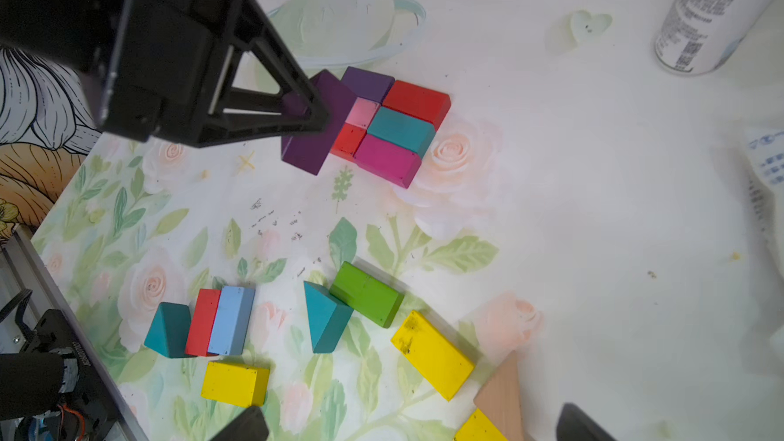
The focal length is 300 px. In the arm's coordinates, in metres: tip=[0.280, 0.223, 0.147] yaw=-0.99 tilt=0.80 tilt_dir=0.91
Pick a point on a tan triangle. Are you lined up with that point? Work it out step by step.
Tan triangle: at (498, 397)
Spot straight below the gripper: (465, 376)
Error right in the image ~ 0.021 m
Error up in the image ~ -0.009 m
Image right, in the arm's axes = (cos(yaw), sin(yaw)) = (cos(-0.99), sin(-0.99)) = (0.549, -0.836)
Image up, in the arm's axes = (-sin(yaw), cos(yaw)) = (0.836, 0.549)
Move = error right * image right + error up * image up = 0.021 * (0.549, -0.836) + (-0.009) * (0.836, 0.549) = (0.004, -0.022) m
New position = tip + move = (0.280, 0.223) + (0.004, -0.022) = (0.284, 0.201) m
Length of the move = sqrt(0.004**2 + (-0.022)**2) = 0.022 m
Lined up (within 0.02 m)? 0.022 >= 0.02, so no
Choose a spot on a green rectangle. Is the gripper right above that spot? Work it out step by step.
Green rectangle: at (366, 294)
Spot straight below the gripper: (465, 376)
Error right in the image ~ -0.079 m
Error up in the image ~ 0.056 m
Image right, in the arm's axes = (cos(yaw), sin(yaw)) = (cos(-0.99), sin(-0.99)) = (0.549, -0.836)
Image up, in the arm's axes = (-sin(yaw), cos(yaw)) = (0.836, 0.549)
Move = error right * image right + error up * image up = -0.079 * (0.549, -0.836) + 0.056 * (0.836, 0.549) = (0.003, 0.097) m
New position = tip + move = (0.280, 0.223) + (0.003, 0.097) = (0.283, 0.320) m
Length of the move = sqrt(0.003**2 + 0.097**2) = 0.097 m
Lined up (within 0.02 m)? 0.097 >= 0.02, so no
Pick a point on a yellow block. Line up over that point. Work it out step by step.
Yellow block: at (234, 384)
Spot straight below the gripper: (465, 376)
Error right in the image ~ -0.205 m
Error up in the image ~ -0.015 m
Image right, in the arm's axes = (cos(yaw), sin(yaw)) = (cos(-0.99), sin(-0.99)) = (0.549, -0.836)
Image up, in the arm's axes = (-sin(yaw), cos(yaw)) = (0.836, 0.549)
Move = error right * image right + error up * image up = -0.205 * (0.549, -0.836) + (-0.015) * (0.836, 0.549) = (-0.125, 0.163) m
New position = tip + move = (0.280, 0.223) + (-0.125, 0.163) = (0.155, 0.386) m
Length of the move = sqrt((-0.125)**2 + 0.163**2) = 0.205 m
Lined up already (within 0.02 m)? 0.205 >= 0.02, so no
